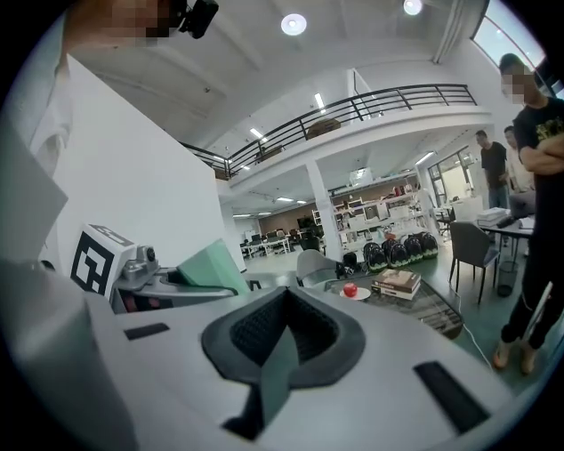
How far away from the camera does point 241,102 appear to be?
3.167m

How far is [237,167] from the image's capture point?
392.5cm

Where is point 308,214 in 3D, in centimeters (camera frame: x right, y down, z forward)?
(133.8, -54.5, 673.8)

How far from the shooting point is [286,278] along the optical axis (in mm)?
3513

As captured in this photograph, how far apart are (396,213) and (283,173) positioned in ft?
8.394

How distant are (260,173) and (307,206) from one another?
399.4 centimetres

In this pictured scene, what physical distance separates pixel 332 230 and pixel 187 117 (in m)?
5.811

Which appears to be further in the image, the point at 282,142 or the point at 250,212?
the point at 250,212

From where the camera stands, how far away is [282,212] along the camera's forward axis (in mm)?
6877

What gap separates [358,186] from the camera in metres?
2.396

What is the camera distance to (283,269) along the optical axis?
425.1 cm

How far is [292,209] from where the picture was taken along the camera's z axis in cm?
678.5

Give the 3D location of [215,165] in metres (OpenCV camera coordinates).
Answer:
(-2.052, -1.835, 3.708)

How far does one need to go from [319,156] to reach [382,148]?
6.310 ft

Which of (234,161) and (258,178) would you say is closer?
(258,178)

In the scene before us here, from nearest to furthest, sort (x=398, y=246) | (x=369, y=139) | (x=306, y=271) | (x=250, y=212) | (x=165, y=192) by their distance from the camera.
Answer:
(x=165, y=192), (x=306, y=271), (x=398, y=246), (x=369, y=139), (x=250, y=212)

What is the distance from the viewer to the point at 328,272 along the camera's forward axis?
2.605 metres
